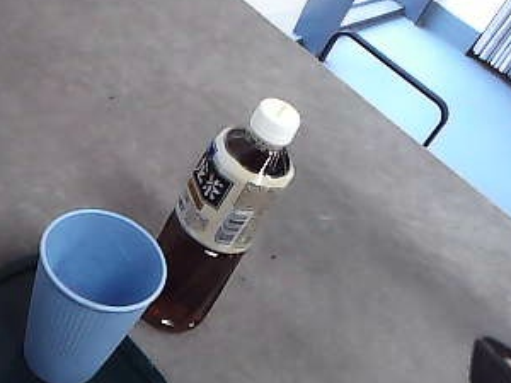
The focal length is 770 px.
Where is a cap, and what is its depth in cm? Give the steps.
Location: (273, 123)
Opposite edges: (253, 111), (294, 132)
Size in pixels = √((294 - 253)² + (132 - 111)²) = 46 px
Real size ≈ 3.1 cm
Distance = focal length · real size / size in pixels = 770 · 3.1 / 46 = 51.9 cm
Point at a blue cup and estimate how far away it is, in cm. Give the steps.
Location: (103, 264)
Opposite edges: (82, 382), (111, 213)
Size in pixels = √((111 - 82)² + (382 - 213)²) = 171 px
Real size ≈ 12.4 cm
Distance = focal length · real size / size in pixels = 770 · 12.4 / 171 = 55.8 cm
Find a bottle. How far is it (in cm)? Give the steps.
Location: (244, 169)
Opposite edges: (183, 191), (253, 234)
Size in pixels = √((253 - 183)² + (234 - 191)²) = 82 px
Real size ≈ 6.1 cm
Distance = focal length · real size / size in pixels = 770 · 6.1 / 82 = 57.3 cm
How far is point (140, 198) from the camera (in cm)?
74.4
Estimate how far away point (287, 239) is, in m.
0.78
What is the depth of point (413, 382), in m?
0.70
